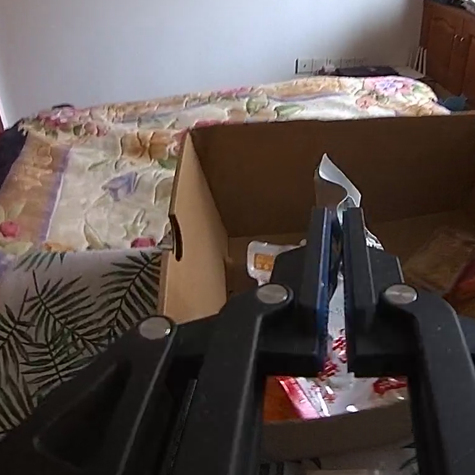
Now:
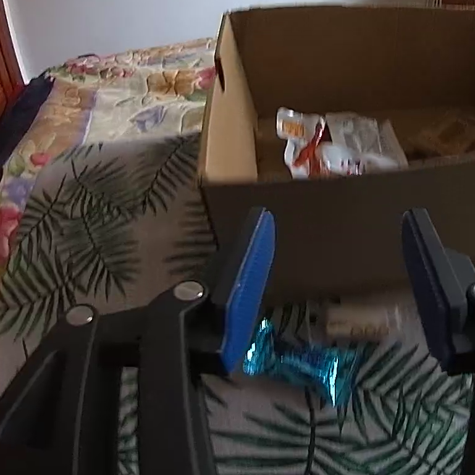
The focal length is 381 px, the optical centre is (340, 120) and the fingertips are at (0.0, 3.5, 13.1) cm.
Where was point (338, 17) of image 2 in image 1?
[312, 133]
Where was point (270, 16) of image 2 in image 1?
[236, 132]
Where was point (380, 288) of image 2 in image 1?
[362, 449]
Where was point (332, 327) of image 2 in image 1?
out of view
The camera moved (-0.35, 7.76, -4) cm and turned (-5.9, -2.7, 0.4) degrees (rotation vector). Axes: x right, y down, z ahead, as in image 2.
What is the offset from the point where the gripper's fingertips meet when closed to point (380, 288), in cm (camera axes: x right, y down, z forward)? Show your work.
In image 1: (362, 449)
Lens distortion: too large to triangulate
Depth ≈ 23.5 cm
Right of the camera ≈ 2.7 cm
Down from the camera ≈ 11.2 cm
From the fingertips = (right, down, depth) − fingertips = (2.7, 11.2, 23.5) − (0.0, 3.5, 13.1) = (2.7, 7.7, 10.4) cm
Between the fingers? no
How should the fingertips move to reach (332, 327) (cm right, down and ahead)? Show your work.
In image 1: out of view, so can't triangulate
Depth ≈ 20.3 cm
Right of the camera ≈ -0.4 cm
Down from the camera ≈ 12.3 cm
From the fingertips = (right, down, depth) − fingertips = (-0.4, 12.3, 20.3) − (0.0, 3.5, 13.1) = (-0.4, 8.8, 7.2) cm
Between the fingers? no
